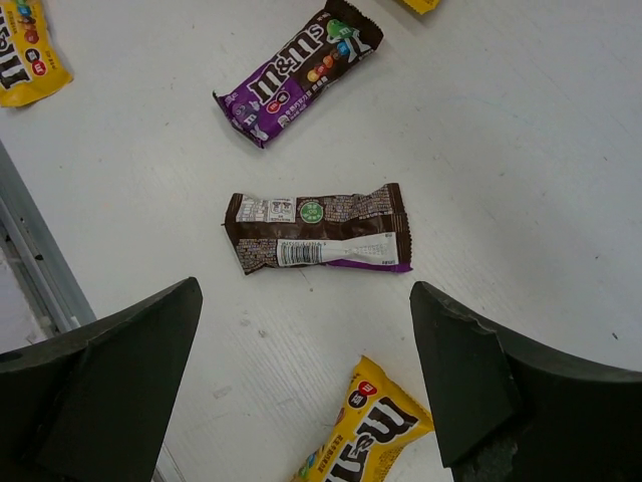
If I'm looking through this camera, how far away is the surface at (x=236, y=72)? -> 323 mm
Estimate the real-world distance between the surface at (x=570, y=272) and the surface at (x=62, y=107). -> 430 mm
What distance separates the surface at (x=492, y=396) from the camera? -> 81 mm
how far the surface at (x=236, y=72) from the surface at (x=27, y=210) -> 217 mm
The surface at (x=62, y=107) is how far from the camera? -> 346 mm
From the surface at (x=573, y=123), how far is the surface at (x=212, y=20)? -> 298 mm
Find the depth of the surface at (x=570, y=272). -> 260 mm
